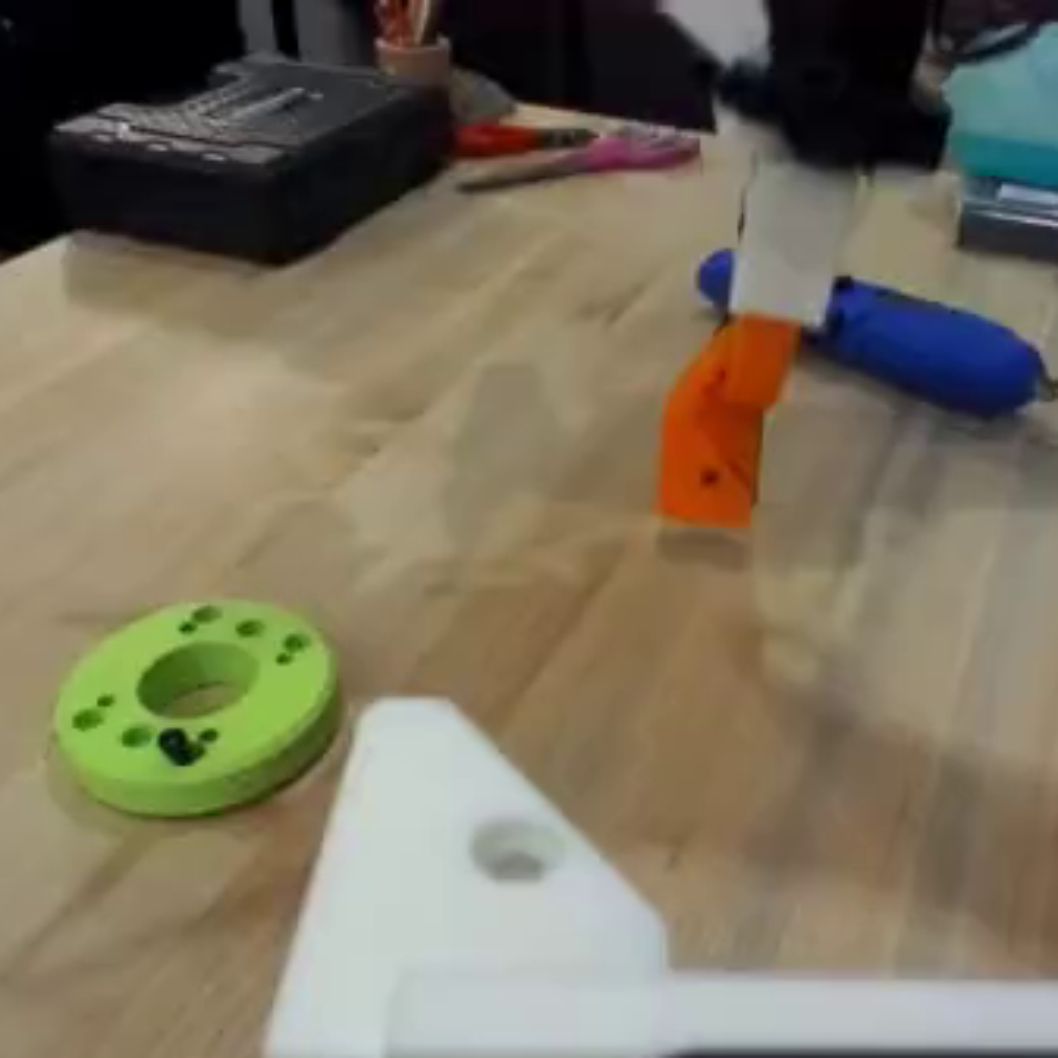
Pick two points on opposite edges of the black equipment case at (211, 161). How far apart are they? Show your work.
Actual size ≈ 25.4 cm
Opposite edges: (51, 161), (444, 161)
Size in pixels = 444 - 51 = 393 px
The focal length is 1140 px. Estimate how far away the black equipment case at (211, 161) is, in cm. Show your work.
Depth = focal length × actual size / size in pixels = 1140 × 25.4 / 393 = 73.7 cm
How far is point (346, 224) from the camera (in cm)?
74.2
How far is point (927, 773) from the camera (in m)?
0.392
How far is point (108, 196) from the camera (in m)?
0.704
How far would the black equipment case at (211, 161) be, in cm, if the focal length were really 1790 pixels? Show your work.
Depth = focal length × actual size / size in pixels = 1790 × 25.4 / 393 = 115.7 cm
